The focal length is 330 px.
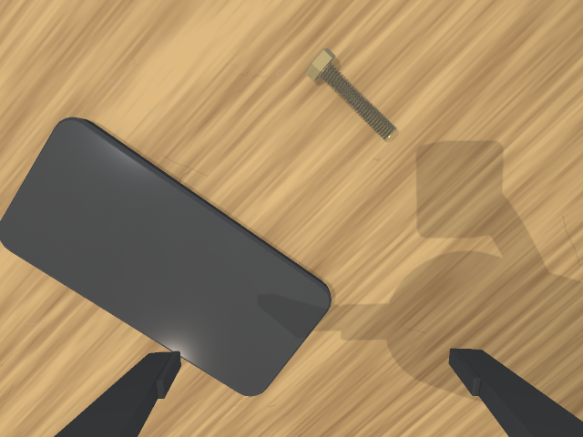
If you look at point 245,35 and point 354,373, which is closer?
point 245,35

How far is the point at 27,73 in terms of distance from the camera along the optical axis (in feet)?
0.487

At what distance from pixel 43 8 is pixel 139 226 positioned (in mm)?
104

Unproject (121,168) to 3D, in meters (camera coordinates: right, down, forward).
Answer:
(-0.077, -0.023, 0.148)

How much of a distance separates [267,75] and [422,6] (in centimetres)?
7.5

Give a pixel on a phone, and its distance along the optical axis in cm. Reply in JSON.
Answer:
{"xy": [161, 258], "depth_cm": 15.6}

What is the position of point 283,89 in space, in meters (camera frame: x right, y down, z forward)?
(-0.004, -0.059, 0.151)

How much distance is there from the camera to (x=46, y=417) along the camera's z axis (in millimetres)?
180

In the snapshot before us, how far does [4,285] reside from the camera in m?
0.166

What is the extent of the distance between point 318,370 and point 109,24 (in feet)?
0.643

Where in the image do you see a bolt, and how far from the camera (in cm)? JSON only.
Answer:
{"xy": [349, 93], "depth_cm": 14.3}

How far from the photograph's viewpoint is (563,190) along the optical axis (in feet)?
0.526

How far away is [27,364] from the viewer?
17.4 centimetres

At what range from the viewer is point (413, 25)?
0.146m

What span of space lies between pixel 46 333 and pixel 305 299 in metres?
0.137

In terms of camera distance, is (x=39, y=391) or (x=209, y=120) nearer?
(x=209, y=120)

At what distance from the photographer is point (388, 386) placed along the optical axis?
178 millimetres

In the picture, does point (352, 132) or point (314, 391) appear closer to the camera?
point (352, 132)

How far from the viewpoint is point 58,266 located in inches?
6.14
